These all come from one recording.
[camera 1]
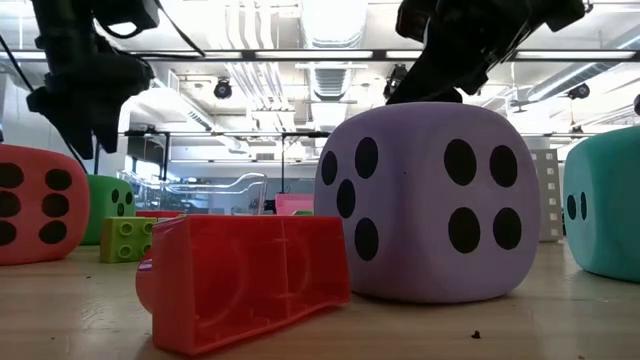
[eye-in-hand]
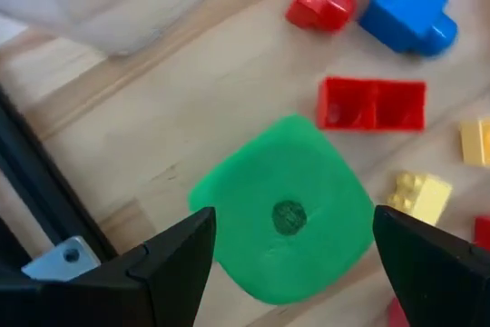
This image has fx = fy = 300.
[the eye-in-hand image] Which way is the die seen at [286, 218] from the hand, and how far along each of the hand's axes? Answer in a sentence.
In the tool frame, the die seen at [286, 218] is offset from the fingertips by 3 mm left, 15 mm down and 25 mm forward.
